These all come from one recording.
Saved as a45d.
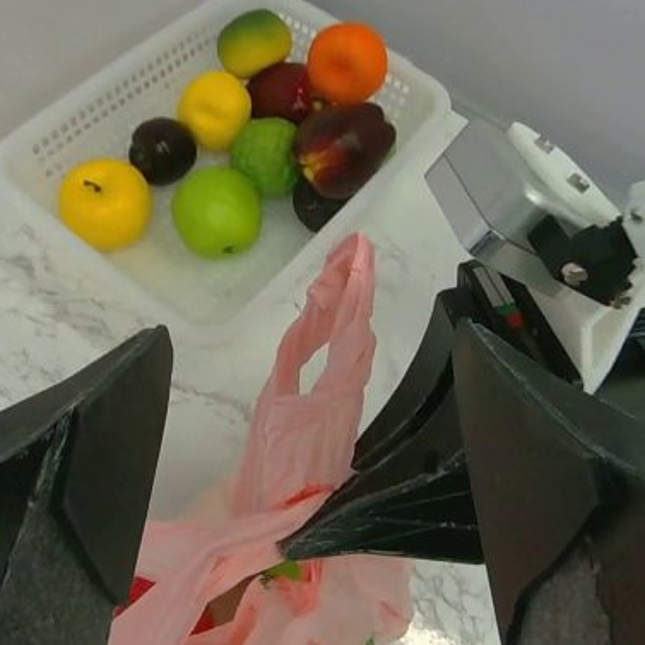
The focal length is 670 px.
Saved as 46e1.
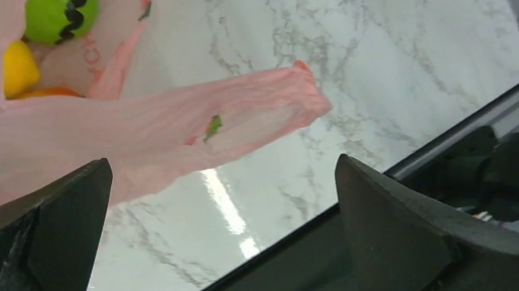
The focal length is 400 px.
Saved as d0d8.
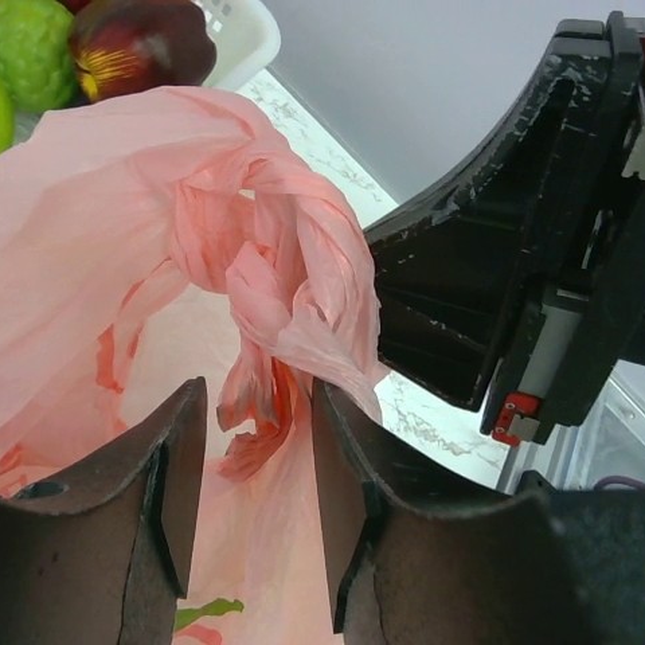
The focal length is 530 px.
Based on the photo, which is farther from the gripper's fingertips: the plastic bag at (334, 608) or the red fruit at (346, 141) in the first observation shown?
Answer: the red fruit
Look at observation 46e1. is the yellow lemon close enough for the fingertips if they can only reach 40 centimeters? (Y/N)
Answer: Y
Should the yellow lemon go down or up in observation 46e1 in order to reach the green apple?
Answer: up
